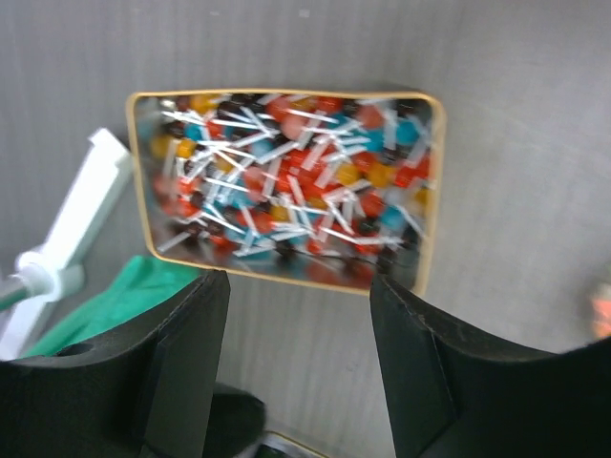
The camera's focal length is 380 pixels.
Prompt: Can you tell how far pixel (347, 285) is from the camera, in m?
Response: 0.235 metres

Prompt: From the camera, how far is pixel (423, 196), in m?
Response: 0.233 metres

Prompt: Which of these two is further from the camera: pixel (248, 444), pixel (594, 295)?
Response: Pixel (248, 444)

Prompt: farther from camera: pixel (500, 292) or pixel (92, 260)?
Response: Pixel (92, 260)

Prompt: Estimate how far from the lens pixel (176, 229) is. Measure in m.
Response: 0.291 metres

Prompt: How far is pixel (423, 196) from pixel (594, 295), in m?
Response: 0.120 metres

